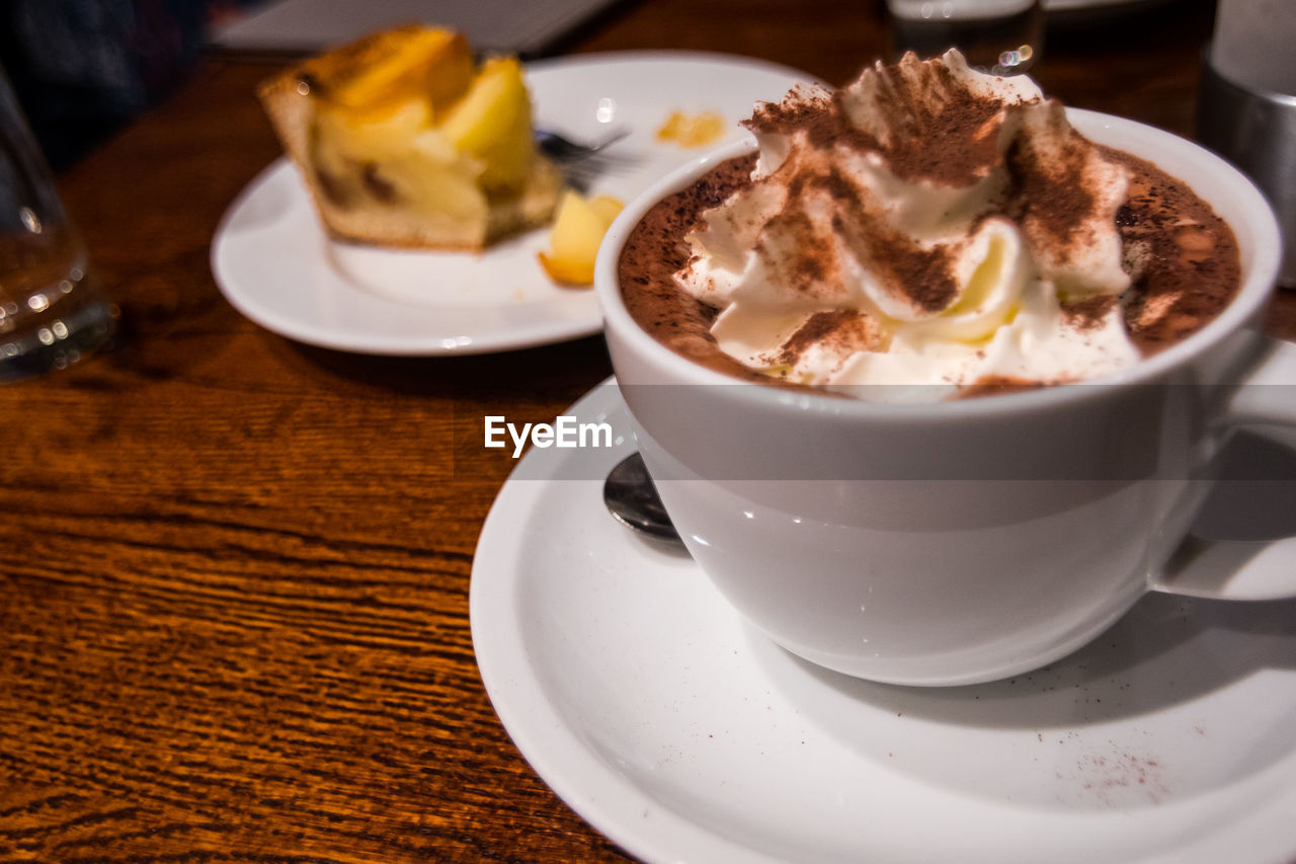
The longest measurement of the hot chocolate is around 9.4 centimetres.
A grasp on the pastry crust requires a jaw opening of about 6.4 centimetres.
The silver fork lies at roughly 43.0 centimetres from the camera.
